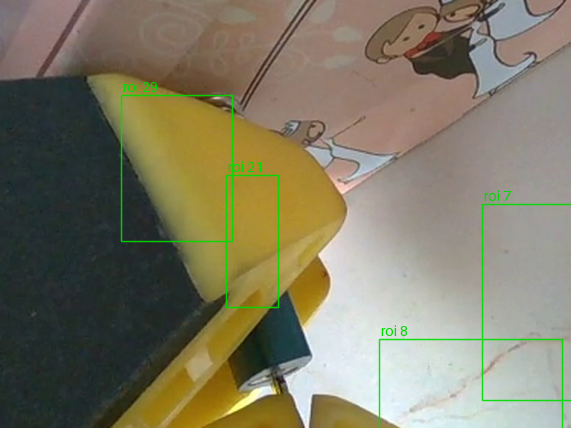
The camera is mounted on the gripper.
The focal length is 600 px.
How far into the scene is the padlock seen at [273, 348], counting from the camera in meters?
about 0.090 m

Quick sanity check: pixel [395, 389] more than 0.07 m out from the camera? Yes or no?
yes

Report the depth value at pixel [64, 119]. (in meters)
about 0.071 m

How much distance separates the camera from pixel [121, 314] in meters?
about 0.062 m

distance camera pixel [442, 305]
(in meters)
about 0.131 m

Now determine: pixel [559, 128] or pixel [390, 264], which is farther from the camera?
pixel [390, 264]

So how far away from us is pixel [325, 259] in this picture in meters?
about 0.160 m

